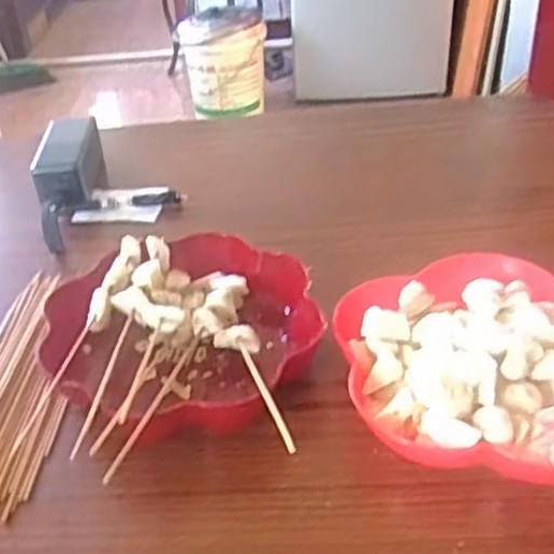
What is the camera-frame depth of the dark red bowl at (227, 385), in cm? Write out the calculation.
Edges: (45, 336), (321, 336)
Real size across the view ≈ 20.6 cm
Apparent size = 321 − 45 = 276 px
Focal length ≈ 760 px
Distance from the camera = focal length × real size ÷ apparent size = 760 × 20.6 ÷ 276 = 56.7 cm
